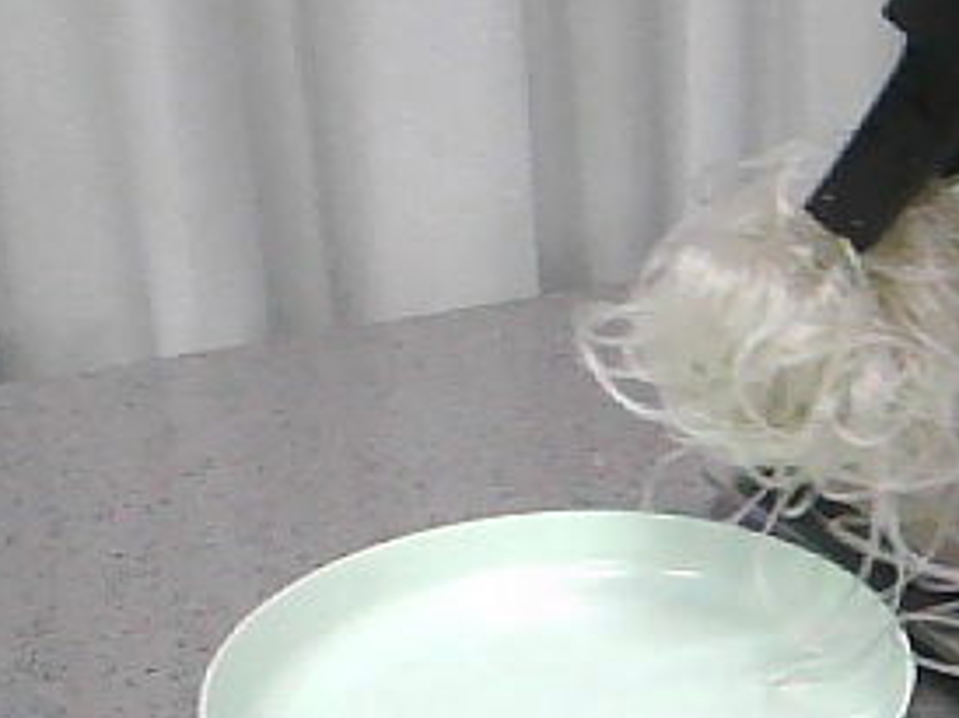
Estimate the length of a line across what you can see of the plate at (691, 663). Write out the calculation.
Real size ≈ 18.2 cm
Edges: (200, 705), (907, 697)
Size in the image = √((907 − 200)² + (705 − 697)²) = 707 px
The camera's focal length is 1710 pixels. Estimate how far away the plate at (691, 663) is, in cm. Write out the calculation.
Depth = focal length × real size / size in the image = 1710 × 18.2 / 707 = 44.0 cm
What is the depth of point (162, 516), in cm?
60.0
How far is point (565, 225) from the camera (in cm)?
85.2
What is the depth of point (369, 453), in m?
0.652
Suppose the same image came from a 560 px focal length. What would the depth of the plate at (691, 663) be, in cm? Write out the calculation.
Depth = focal length × real size / size in the image = 560 × 18.2 / 707 = 14.4 cm
